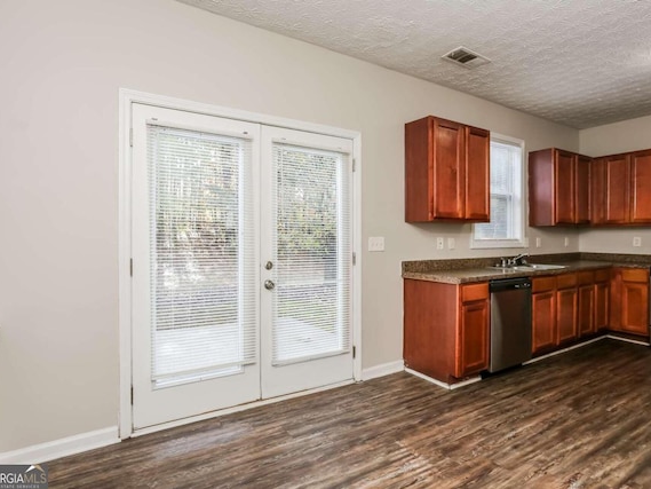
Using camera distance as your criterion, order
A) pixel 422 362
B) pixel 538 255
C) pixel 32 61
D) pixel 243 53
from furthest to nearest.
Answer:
pixel 538 255 → pixel 422 362 → pixel 243 53 → pixel 32 61

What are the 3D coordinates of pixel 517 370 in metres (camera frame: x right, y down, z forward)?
(1.83, 1.19, 3.43)

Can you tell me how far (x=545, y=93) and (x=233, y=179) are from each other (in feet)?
11.3

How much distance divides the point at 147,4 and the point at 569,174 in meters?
4.73

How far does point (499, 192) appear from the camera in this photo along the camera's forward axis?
433cm

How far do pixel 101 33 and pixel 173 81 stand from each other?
1.44ft

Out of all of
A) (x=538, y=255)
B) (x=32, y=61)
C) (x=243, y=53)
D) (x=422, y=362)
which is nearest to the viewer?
(x=32, y=61)

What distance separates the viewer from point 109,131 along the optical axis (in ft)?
7.54

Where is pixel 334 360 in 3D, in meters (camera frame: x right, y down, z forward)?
(0.08, 0.97, 3.09)

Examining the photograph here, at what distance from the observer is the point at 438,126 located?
3.27m

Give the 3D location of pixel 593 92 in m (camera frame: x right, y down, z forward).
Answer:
(2.86, -1.62, 3.82)

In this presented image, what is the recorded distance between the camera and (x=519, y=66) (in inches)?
128

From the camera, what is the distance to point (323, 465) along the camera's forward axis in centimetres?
204

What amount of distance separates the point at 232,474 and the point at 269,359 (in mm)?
900

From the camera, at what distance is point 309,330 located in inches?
117

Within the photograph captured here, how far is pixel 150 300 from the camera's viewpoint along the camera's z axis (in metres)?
2.42

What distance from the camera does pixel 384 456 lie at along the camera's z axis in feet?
6.89

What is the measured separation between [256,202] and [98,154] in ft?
3.27

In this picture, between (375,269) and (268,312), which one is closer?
(268,312)

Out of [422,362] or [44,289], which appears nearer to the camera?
[44,289]

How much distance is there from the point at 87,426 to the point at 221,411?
2.57 feet

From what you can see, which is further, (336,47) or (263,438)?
(336,47)

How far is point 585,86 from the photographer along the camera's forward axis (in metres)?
3.67
